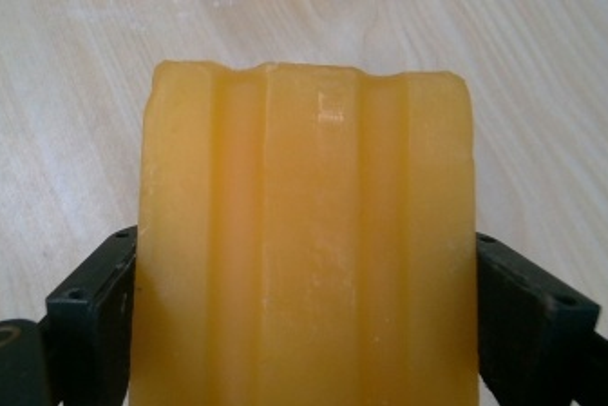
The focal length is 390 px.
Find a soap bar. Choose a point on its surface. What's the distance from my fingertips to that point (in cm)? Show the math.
Where the fingertips would meet: pixel (289, 240), depth: about 11.2 cm
Soap bar: pixel (304, 309), depth: about 7.2 cm
Forward = object depth - fingertip depth = 7.2 - 11.2 = -4.0 cm
Right of the fingertips: about 0.0 cm
Down from the fingertips: about 1.0 cm
Distance = sqrt(forward^2 + right^2 + down^2) = sqrt((-4.0)^2 + 0.0^2 + 1.0^2) = 4.1 cm
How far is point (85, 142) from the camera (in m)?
0.149
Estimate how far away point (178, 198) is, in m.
0.074
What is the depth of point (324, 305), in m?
0.072
